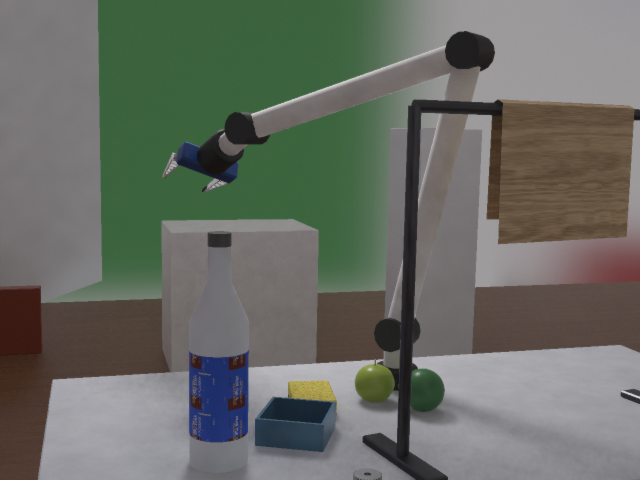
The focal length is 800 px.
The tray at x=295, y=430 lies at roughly 109.2 cm from the camera.
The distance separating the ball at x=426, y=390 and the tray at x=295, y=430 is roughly 23.8 cm.
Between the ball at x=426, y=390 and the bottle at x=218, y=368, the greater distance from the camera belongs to the ball.
